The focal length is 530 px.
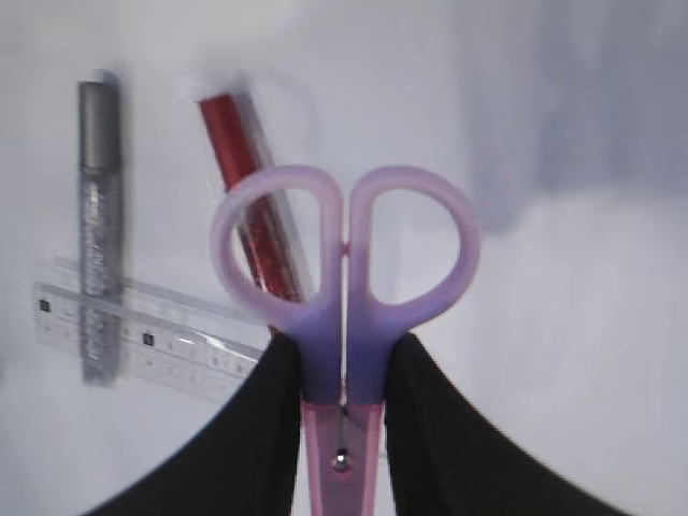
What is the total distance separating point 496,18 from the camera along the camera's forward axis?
15.3cm

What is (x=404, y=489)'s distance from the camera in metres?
0.096

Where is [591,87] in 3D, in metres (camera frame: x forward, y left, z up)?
(0.151, -0.070, 0.043)

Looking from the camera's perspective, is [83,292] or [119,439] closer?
[83,292]

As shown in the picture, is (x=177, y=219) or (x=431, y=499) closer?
(x=431, y=499)

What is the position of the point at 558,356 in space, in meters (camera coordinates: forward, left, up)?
(0.178, -0.071, -0.040)

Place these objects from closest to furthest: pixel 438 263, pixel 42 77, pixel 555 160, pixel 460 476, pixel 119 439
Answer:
1. pixel 460 476
2. pixel 555 160
3. pixel 438 263
4. pixel 42 77
5. pixel 119 439

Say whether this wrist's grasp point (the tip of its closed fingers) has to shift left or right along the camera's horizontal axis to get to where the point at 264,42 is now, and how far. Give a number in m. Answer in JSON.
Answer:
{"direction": "left", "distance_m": 0.026}

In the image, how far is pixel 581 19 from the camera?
0.481 ft

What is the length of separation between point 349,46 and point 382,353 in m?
0.101

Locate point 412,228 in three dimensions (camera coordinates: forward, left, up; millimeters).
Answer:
(180, -23, 3)

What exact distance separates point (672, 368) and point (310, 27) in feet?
0.517

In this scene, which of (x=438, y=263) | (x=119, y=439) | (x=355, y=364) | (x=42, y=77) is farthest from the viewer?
(x=119, y=439)

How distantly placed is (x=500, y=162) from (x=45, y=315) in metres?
0.215

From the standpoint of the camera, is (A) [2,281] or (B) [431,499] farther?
(A) [2,281]

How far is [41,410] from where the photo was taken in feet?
0.890

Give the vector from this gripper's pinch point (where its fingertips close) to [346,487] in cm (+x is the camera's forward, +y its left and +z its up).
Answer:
(1.1, -0.1, -3.7)

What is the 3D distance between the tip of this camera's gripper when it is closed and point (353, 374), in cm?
0.7

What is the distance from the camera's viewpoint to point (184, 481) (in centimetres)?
6.6

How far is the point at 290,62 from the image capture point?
0.175 metres

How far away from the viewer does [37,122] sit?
0.215 m

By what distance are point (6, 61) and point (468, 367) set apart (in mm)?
213

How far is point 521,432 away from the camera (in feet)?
0.623

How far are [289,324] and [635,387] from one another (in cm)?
12.6

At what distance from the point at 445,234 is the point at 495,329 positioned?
37 mm

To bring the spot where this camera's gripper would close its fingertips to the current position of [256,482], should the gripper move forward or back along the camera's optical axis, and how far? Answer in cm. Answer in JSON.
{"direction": "back", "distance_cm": 5.5}

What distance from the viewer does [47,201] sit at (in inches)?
8.92
